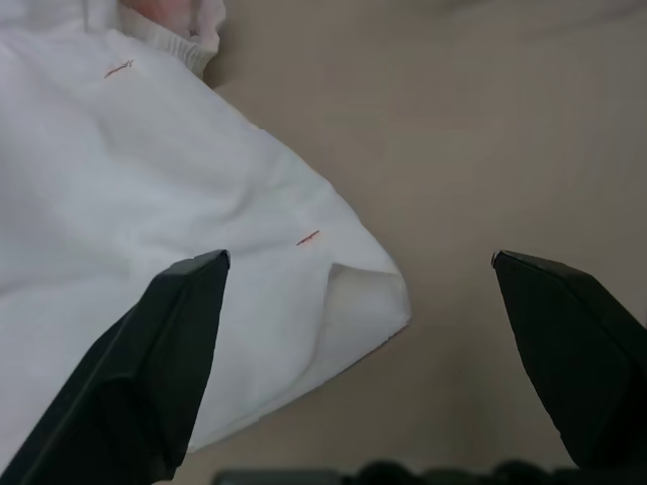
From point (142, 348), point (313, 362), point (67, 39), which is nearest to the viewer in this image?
point (142, 348)

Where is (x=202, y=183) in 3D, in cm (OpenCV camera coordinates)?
(-5.1, -2.6, 16.9)

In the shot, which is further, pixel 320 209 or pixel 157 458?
pixel 320 209

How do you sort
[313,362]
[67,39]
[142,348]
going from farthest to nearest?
[67,39] → [313,362] → [142,348]

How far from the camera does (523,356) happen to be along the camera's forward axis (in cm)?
9.0

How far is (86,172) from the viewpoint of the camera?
181 mm

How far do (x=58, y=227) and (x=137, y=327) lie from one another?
133 millimetres

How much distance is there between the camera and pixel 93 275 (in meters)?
0.154

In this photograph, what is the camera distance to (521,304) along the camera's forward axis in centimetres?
9.0

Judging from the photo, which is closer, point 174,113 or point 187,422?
point 187,422

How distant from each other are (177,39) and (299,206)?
124mm

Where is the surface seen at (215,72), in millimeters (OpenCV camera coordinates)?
(-65, -105, 240)

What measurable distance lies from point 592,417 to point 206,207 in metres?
0.145

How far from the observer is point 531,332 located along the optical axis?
86 millimetres

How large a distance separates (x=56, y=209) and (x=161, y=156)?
0.171ft

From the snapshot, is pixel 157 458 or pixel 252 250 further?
pixel 252 250

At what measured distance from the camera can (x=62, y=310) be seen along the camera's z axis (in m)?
0.147

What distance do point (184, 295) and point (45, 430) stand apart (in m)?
0.028

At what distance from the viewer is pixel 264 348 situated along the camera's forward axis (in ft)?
0.455

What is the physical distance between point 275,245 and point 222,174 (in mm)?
39

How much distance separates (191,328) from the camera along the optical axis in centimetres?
7.5

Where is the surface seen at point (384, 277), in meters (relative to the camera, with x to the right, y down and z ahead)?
(0.023, 0.013, 0.150)

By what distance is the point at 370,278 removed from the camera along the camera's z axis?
15.1 cm
